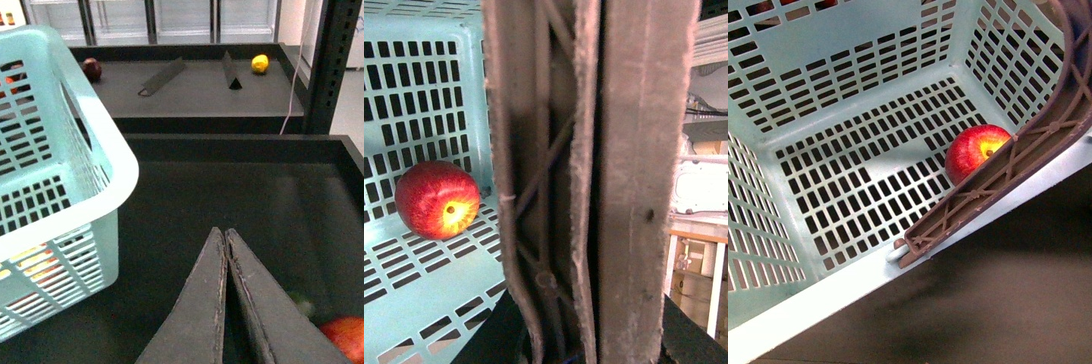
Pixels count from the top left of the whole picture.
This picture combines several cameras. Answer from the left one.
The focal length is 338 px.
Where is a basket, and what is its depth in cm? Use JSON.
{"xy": [107, 140], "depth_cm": 24.3}
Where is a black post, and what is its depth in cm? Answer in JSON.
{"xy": [339, 42], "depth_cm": 70.9}
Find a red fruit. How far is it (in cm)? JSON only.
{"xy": [356, 339], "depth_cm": 41.5}
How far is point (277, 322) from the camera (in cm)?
6.4
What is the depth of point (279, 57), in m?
1.447
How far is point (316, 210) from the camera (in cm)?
70.0
